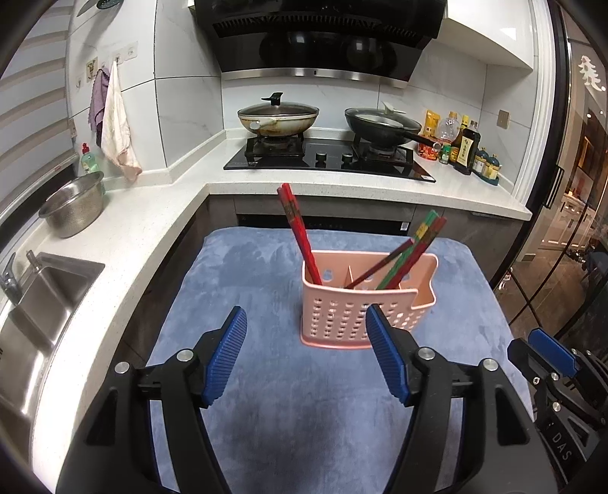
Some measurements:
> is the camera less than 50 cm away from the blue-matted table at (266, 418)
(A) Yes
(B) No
(A) Yes
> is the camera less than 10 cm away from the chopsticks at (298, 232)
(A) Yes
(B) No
(B) No
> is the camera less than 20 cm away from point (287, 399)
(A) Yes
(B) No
(B) No
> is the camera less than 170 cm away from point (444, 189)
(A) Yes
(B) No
(A) Yes
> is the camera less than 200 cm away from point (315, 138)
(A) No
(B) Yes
(B) Yes
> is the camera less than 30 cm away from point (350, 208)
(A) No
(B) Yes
(A) No
